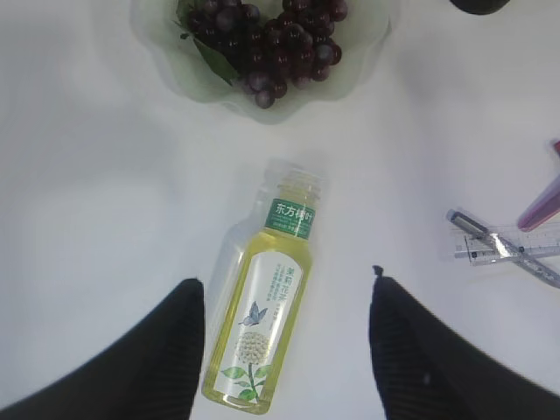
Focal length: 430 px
1. Depth to pixel (x=243, y=266), please. Roughly is fine.
Around 36 cm
2. From this vantage point, how far off is pixel (x=59, y=244)? Roughly is fine.
Around 40 cm
3. whether pixel (x=174, y=104) is farther from the viewer than the bottle at (x=262, y=332)
Yes
4. Does pixel (x=293, y=287) or pixel (x=431, y=171) sit farther from the camera?
Pixel (x=431, y=171)
5. How far away does pixel (x=479, y=183) sit from the point where this was shot? Roughly is fine.
Around 43 cm
